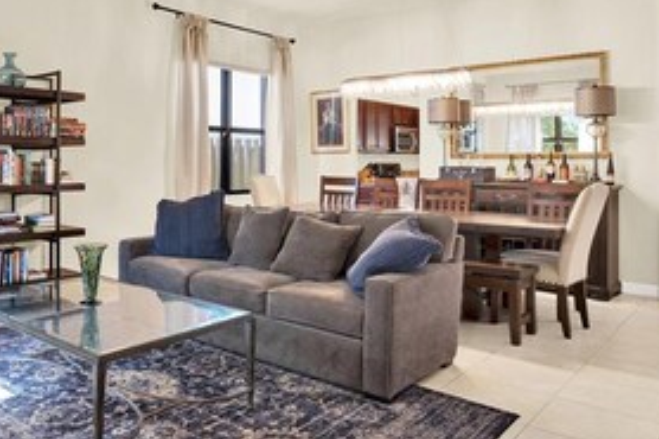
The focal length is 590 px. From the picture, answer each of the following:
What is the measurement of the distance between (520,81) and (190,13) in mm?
3263

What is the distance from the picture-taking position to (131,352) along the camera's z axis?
2.25 m

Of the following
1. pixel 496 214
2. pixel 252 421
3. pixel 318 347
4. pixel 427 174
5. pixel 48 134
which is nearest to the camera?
pixel 252 421

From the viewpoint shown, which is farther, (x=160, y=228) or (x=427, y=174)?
(x=427, y=174)

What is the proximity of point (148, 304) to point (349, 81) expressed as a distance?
169 inches

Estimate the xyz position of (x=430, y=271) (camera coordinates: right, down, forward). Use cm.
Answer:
(49, 26, 342)

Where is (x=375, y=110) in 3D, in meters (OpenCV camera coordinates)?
(0.48, -1.31, 7.11)

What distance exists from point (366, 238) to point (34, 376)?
6.91 feet

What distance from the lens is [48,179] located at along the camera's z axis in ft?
13.6

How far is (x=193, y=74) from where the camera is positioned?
18.1 feet

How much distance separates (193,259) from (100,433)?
6.94ft

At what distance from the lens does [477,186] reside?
19.3 ft

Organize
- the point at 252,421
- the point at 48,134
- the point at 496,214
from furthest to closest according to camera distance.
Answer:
the point at 496,214, the point at 48,134, the point at 252,421

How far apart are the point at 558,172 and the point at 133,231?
3.92 meters

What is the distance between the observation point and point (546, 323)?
4873 mm

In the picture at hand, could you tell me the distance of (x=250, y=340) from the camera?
9.41ft

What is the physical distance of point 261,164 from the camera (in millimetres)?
6948

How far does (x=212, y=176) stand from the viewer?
240 inches

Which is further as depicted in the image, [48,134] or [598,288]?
[598,288]

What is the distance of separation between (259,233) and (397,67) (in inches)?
135

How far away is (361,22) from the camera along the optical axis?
6938 mm

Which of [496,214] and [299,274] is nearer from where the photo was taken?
[299,274]

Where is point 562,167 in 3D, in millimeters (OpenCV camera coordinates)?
(2011, -521, 5895)
